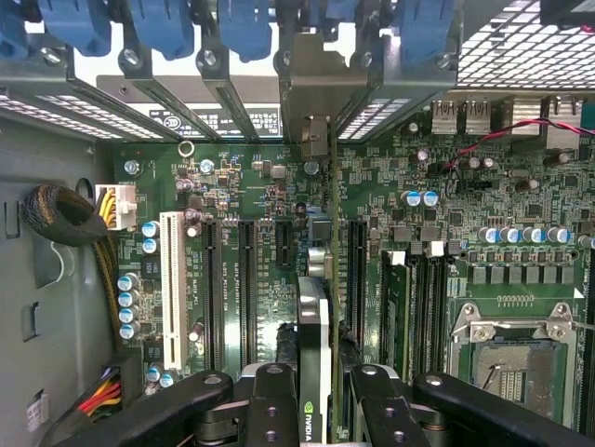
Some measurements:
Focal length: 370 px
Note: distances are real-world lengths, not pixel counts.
Operator: Please estimate how far pixel (567, 424) lies from pixel (531, 374). Roughly is fine.
Robot: about 39 mm
Operator: Point to any blue latches. It may not be in the frame, in which case answer "n/a".
Robot: (245, 27)
Operator: depth of pixel (587, 287)
Roughly is fine.
Robot: about 214 mm
Operator: How much extra depth does the motherboard @ (251, 187) have over pixel (396, 48)? Roughly is fine. It may not be in the frame, in which case answer "n/a".
Robot: about 112 mm
